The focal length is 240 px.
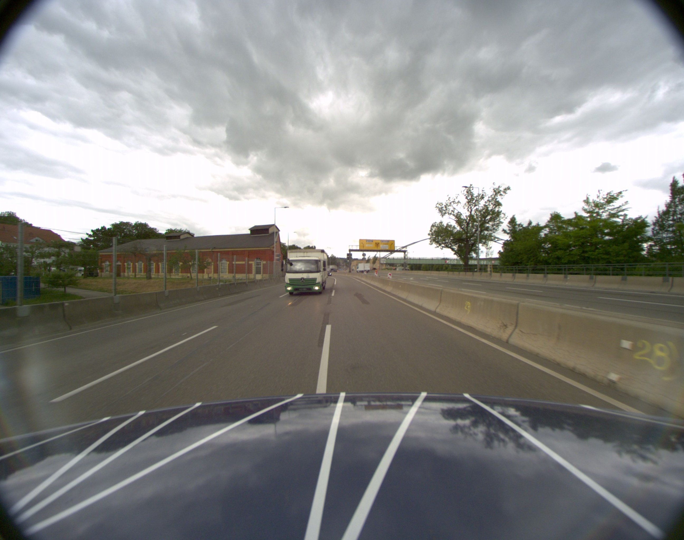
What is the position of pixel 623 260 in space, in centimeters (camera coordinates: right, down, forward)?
(2086, -92, 1786)

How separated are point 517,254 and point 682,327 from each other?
23.2 metres

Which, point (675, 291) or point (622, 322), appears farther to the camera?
point (675, 291)

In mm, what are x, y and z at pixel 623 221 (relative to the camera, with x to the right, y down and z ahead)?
(22211, -4055, 19052)

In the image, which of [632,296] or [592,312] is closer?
[592,312]

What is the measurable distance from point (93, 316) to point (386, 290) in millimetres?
14204

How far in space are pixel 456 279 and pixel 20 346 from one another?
3193 cm

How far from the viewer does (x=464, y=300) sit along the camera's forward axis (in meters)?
6.69

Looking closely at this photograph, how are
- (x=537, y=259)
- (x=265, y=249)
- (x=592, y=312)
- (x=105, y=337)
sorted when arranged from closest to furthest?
(x=105, y=337), (x=592, y=312), (x=537, y=259), (x=265, y=249)

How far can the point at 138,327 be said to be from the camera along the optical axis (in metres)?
7.75

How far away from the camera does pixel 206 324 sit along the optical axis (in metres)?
7.94

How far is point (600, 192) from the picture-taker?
20257mm

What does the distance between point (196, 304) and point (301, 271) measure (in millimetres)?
6024

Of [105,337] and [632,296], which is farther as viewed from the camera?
[632,296]

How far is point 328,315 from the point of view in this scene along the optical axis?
8.96 m

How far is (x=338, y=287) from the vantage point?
22869mm

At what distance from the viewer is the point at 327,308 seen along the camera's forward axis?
10.5m

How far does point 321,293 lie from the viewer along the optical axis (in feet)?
53.8

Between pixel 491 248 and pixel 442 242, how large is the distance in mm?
11336

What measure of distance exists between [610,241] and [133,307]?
31.6 m

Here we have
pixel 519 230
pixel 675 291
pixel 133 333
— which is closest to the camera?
pixel 133 333

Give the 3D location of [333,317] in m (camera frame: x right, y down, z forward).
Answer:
(-0.36, 1.59, 8.58)

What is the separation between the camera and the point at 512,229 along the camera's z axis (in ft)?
89.1
